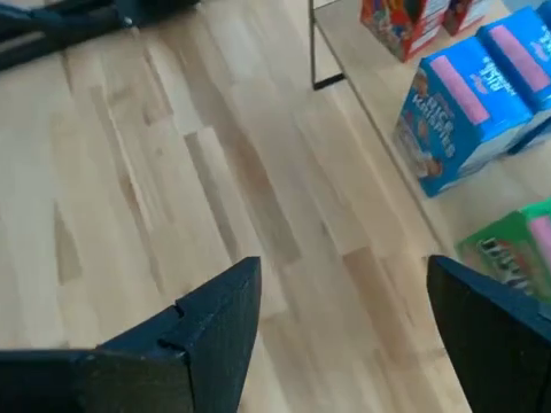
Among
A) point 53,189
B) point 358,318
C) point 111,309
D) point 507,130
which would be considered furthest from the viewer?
point 53,189

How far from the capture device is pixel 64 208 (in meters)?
0.54

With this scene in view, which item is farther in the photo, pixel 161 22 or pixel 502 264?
pixel 161 22

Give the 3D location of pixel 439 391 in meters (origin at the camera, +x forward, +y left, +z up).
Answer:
(0.419, -0.193, -0.219)

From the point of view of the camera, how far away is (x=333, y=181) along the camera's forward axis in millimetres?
507

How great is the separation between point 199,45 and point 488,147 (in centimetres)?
48.8

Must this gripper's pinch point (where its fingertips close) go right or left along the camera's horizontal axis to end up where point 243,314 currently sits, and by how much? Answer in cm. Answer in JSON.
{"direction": "left", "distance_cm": 2.9}

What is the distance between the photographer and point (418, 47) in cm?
36.6

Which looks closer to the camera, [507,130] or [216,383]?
[216,383]

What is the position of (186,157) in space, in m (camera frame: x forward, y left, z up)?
(0.543, 0.124, 0.069)

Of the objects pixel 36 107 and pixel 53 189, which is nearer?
pixel 53 189

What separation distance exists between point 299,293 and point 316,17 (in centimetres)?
32.5

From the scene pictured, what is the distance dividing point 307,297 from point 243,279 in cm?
39.3

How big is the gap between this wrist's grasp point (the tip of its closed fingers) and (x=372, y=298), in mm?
377

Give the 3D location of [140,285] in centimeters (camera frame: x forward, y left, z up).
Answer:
(49.8, 17.1, -10.1)

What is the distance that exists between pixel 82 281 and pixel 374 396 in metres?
0.40

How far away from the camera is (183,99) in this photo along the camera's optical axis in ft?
1.87

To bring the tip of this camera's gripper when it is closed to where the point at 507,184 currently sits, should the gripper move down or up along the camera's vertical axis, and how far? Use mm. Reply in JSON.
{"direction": "up", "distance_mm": 40}

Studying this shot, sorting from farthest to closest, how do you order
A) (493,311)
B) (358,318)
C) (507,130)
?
(358,318), (507,130), (493,311)

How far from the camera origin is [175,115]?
56.4cm

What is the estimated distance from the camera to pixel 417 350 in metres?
0.43

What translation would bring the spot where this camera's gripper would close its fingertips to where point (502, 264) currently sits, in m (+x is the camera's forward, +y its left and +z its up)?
(0.139, -0.138, -0.022)

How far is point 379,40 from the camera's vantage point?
0.39m

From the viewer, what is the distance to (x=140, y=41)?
0.61m

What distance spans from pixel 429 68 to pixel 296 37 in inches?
15.24

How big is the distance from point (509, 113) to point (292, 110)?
1.169 ft

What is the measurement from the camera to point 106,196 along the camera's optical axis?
539mm
